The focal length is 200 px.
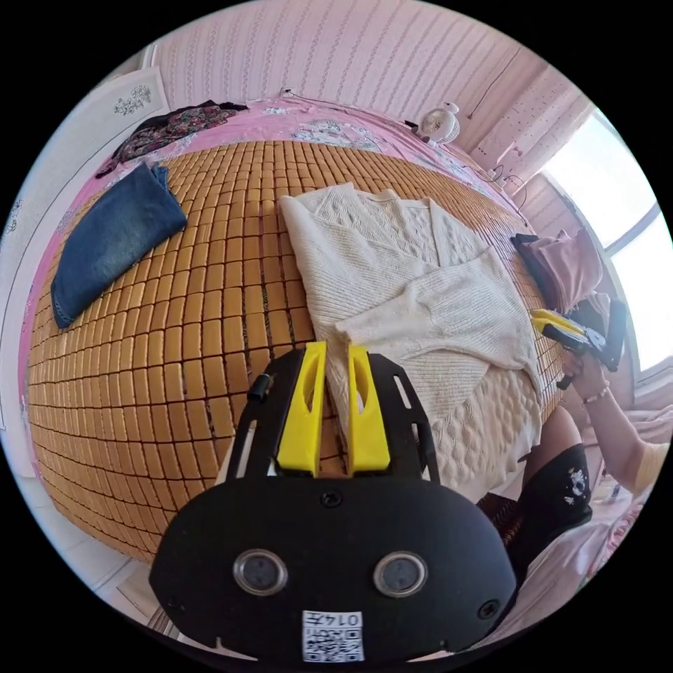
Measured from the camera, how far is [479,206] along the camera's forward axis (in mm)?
476

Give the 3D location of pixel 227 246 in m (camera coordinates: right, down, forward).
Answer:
(-0.142, -0.122, 0.208)

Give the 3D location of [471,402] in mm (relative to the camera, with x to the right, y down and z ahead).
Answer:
(172, 77, 217)

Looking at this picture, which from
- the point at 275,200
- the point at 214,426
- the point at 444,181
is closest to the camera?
the point at 214,426

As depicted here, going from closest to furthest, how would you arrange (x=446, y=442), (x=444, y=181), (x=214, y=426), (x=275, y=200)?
1. (x=214, y=426)
2. (x=446, y=442)
3. (x=275, y=200)
4. (x=444, y=181)

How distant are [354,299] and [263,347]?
109mm

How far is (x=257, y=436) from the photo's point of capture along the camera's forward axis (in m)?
0.066

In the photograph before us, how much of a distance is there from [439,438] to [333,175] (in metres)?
0.475

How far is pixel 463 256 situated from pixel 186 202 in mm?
507

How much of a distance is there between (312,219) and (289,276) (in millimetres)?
95

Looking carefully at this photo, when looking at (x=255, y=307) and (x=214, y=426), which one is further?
(x=255, y=307)

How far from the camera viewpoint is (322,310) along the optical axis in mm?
201

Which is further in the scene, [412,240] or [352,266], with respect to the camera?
[412,240]

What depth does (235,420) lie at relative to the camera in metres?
0.160

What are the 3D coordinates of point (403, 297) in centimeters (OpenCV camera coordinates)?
(7.9, -5.7, 23.6)

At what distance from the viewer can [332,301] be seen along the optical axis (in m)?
0.207

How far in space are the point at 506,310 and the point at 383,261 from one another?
281 millimetres

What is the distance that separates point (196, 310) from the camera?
17.8cm

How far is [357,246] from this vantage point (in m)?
0.243

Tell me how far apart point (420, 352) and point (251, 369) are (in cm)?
18.3

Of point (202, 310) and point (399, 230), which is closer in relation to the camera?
point (202, 310)

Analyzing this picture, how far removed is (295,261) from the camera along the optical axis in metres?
0.224

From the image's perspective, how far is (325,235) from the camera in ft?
0.773
